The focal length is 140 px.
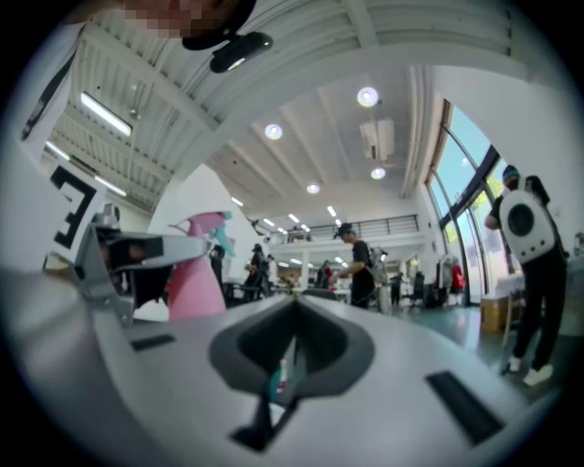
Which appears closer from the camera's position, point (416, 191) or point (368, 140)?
point (368, 140)

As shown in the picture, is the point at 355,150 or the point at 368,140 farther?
the point at 355,150

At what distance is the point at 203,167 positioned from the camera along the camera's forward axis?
118.43 inches

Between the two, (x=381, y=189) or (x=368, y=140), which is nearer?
(x=368, y=140)

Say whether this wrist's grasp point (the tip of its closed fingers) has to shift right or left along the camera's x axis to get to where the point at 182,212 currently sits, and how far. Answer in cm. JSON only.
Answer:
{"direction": "left", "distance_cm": 246.5}

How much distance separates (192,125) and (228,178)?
6001 mm

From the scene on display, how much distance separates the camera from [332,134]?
14.253 ft

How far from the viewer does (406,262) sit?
5.033m

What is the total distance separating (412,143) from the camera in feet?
9.417

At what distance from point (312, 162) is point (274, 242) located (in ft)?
15.446

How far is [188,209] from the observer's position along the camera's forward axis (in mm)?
2588

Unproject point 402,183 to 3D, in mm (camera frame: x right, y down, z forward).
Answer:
(4724, -2019, 5019)

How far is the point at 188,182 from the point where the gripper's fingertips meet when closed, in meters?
3.674

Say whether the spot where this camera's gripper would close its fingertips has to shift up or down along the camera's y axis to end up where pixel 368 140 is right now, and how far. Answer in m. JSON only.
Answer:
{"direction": "up", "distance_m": 2.807}

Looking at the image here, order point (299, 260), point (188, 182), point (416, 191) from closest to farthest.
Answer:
point (188, 182)
point (416, 191)
point (299, 260)

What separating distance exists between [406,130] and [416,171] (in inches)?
58.50

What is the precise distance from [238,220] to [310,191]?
324.9 cm

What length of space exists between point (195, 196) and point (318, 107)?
452.3 centimetres

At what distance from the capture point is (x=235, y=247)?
398.8 centimetres

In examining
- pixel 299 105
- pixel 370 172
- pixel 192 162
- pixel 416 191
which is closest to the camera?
pixel 192 162

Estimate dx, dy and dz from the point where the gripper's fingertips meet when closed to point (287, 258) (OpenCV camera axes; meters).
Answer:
(-0.480, 1.570, 7.255)

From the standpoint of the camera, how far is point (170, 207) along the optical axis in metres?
2.131

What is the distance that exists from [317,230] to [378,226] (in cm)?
285.4

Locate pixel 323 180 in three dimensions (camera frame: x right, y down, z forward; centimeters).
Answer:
(130.3, -239.3, 638.5)

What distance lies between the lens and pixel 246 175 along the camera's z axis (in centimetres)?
650.4

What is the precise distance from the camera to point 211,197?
3.260 m

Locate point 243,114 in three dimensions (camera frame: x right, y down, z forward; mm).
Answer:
(-550, -1176, 1101)
